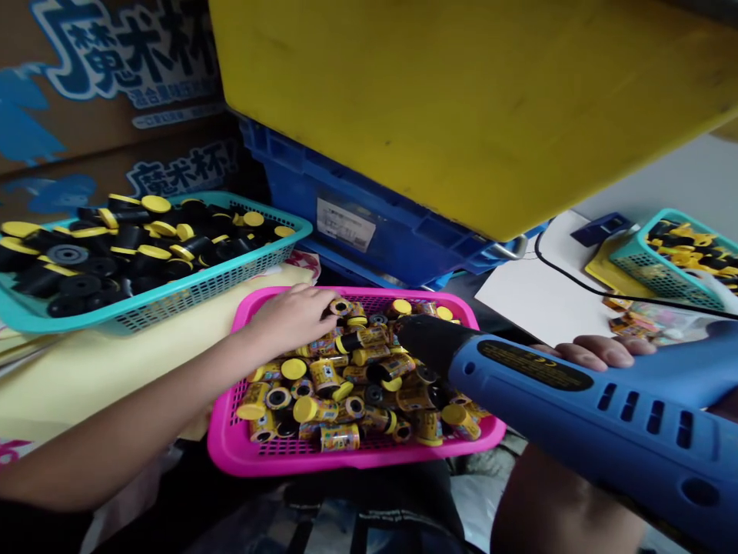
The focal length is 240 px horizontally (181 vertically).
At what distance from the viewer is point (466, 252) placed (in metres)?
0.293

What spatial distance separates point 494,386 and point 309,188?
36.3 cm

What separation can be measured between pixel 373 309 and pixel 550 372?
0.280m

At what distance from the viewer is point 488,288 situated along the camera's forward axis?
1425 millimetres

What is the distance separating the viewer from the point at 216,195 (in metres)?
0.438

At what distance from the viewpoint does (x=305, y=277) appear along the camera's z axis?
46.1cm

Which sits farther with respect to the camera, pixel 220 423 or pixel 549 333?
pixel 549 333

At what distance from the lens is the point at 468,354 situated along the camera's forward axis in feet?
0.610

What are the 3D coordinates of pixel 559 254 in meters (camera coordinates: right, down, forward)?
(0.509, -0.080, 0.695)

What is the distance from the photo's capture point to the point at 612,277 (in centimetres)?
66.3

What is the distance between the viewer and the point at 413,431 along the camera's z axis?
0.985 feet

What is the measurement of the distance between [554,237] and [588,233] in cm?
7.5

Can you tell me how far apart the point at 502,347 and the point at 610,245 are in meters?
0.776

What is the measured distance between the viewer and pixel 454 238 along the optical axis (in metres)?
0.282

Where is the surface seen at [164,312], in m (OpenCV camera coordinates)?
(-0.252, 0.057, 0.277)

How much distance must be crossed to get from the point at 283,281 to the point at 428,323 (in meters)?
0.297

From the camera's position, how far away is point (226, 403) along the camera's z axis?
25.4cm

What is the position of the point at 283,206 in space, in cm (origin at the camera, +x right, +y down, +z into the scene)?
(-15.9, -17.2, 43.3)

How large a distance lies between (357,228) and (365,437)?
1.224 feet
